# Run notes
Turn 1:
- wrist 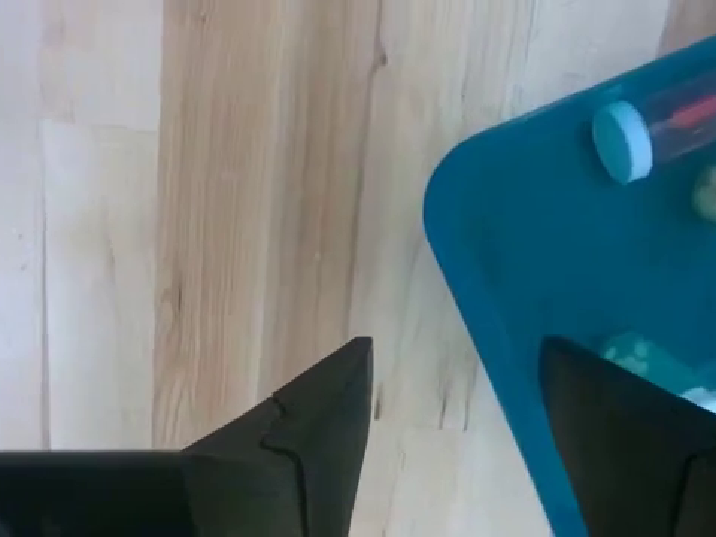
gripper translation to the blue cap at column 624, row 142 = 2.2 inches to the right, 1.6 inches up, 2.4 inches forward
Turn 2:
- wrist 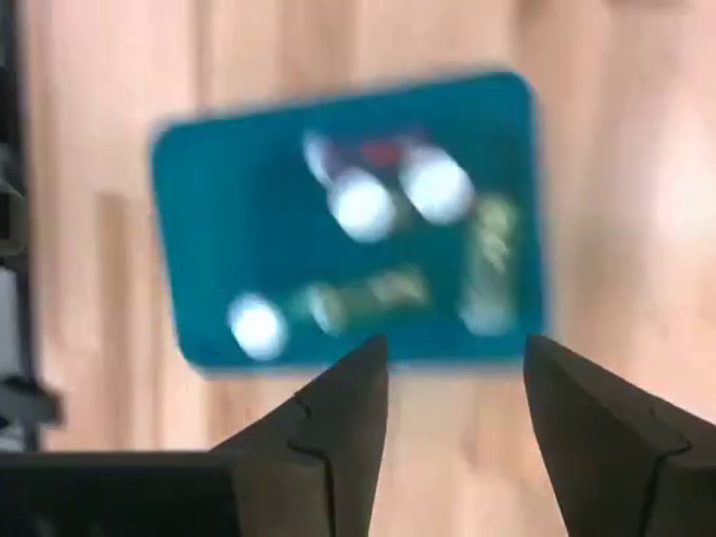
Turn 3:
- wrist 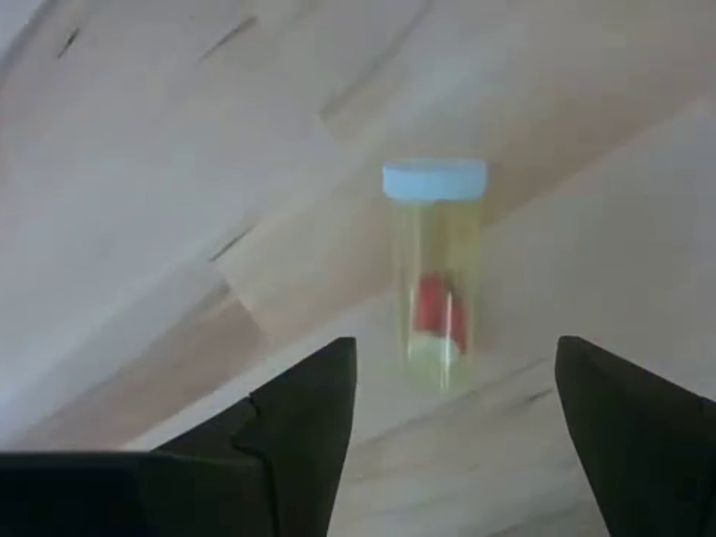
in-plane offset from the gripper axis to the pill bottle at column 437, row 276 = 0.1 inches to the left, 0.1 inches up
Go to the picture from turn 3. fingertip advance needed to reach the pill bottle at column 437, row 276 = 1.6 inches
